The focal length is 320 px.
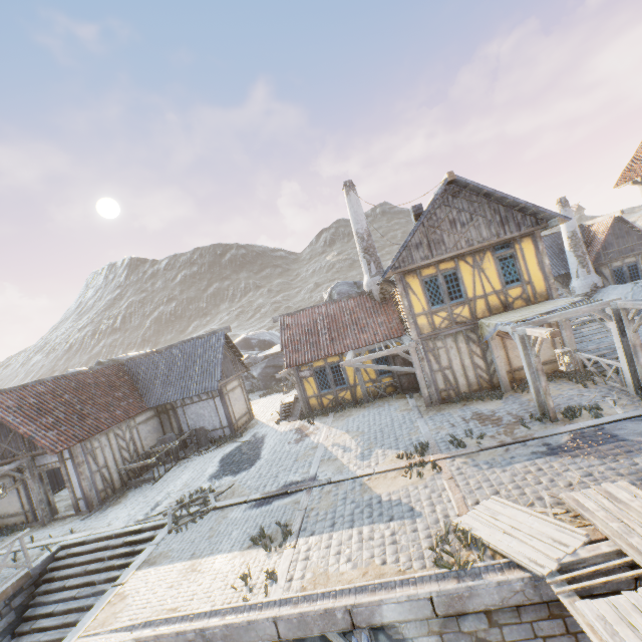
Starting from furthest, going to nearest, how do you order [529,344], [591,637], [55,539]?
1. [55,539]
2. [529,344]
3. [591,637]

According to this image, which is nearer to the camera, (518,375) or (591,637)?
(591,637)

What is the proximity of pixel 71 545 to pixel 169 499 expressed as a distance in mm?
3216

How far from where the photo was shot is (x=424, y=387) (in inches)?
543

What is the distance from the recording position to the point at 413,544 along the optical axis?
21.9 feet

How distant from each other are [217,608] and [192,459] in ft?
35.0

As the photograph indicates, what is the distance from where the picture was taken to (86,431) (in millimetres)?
14141

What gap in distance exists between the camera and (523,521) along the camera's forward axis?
6215 mm

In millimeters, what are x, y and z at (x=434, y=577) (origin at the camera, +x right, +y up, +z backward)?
(2034, -4579, -5734)

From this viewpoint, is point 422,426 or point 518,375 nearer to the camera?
point 422,426

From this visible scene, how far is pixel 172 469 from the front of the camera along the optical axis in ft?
51.4

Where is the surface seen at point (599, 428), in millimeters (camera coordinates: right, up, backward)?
(7554, -2926, -8711)

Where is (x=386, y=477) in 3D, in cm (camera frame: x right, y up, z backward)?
(193, -460, -941)

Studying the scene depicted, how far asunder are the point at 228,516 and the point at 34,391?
38.6 feet

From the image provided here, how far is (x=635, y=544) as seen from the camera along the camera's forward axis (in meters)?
5.04

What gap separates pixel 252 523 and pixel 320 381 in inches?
350

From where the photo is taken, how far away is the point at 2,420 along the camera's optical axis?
12703 mm

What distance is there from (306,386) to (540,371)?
36.4 ft

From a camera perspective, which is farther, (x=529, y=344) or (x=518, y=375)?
(x=518, y=375)

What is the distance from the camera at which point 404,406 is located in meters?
14.8

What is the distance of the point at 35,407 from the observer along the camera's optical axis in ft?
46.0

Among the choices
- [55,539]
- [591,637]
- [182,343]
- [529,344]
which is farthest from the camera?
[182,343]

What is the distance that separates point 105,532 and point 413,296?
14432 millimetres
